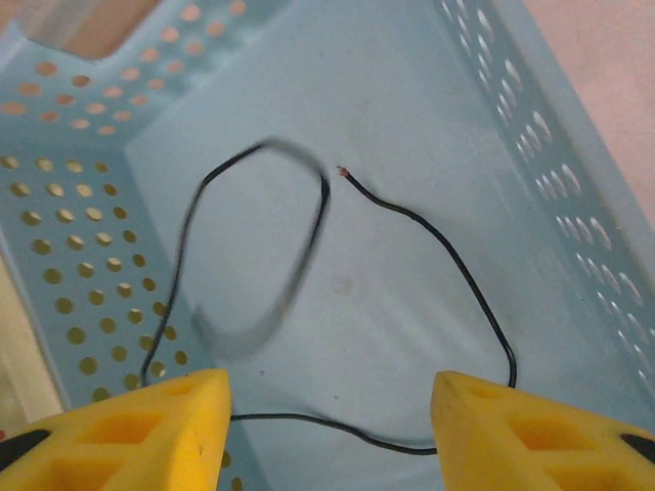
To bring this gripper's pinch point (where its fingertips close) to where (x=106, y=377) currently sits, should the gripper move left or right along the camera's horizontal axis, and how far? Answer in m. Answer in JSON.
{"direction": "left", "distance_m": 0.102}

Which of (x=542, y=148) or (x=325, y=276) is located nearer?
(x=542, y=148)

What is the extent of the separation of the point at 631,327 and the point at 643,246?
0.154ft

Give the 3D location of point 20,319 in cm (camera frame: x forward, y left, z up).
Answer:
(17.0, 13.0, -3.2)

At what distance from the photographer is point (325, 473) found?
0.705 feet

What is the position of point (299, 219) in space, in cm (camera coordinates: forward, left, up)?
(20.4, 1.3, 1.3)

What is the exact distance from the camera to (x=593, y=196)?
0.09m

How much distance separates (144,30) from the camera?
0.566ft

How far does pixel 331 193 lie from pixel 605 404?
14.5 centimetres

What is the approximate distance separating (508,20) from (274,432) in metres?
0.22

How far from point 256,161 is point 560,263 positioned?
149mm

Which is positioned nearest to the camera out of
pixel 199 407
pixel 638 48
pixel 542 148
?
pixel 199 407

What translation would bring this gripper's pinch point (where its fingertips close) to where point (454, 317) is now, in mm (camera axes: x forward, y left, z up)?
(84, -56, 2)

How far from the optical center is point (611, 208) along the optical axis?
8.5 centimetres

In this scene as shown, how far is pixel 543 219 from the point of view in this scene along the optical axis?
0.16 m

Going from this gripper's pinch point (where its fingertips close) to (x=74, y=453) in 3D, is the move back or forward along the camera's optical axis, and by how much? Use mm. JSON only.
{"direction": "back", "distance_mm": 35}

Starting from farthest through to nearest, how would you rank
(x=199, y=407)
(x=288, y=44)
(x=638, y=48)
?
(x=288, y=44) > (x=638, y=48) > (x=199, y=407)

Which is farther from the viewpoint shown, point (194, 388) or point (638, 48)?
point (638, 48)

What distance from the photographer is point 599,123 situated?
15.2 cm

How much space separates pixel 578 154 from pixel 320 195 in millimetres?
125

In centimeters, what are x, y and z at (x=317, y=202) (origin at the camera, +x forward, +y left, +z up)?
(19.9, 0.4, 2.1)

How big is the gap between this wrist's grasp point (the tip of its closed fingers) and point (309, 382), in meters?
0.12

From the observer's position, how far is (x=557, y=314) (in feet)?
0.53

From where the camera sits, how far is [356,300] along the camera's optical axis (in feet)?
0.65

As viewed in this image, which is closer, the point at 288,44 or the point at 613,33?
the point at 613,33

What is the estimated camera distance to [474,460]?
2.75 inches
